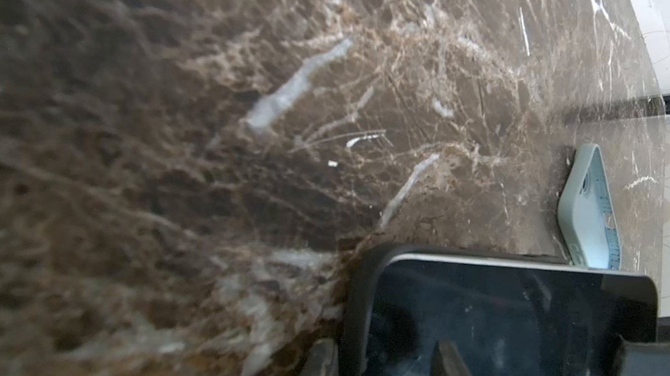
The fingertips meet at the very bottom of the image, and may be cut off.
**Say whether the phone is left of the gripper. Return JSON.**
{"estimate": false}

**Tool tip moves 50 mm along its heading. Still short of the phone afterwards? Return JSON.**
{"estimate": false}

